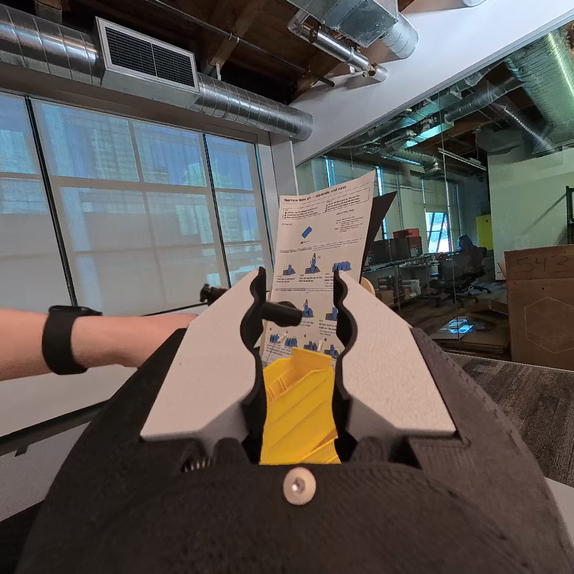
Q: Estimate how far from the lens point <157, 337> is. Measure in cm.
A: About 28.8 centimetres from the camera.
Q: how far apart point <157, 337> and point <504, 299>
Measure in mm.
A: Best guess: 5725 millimetres.
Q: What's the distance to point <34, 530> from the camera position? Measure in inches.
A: Estimated at 2.0 inches.
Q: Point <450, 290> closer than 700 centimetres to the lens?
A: yes
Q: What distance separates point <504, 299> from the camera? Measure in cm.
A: 451.9 centimetres from the camera.
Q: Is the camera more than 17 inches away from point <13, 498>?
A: yes
